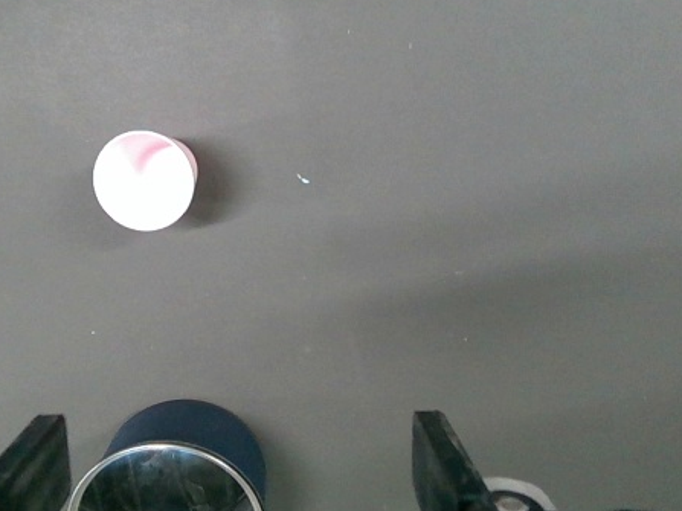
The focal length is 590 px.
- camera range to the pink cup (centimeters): 46.9
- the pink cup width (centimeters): 8.0
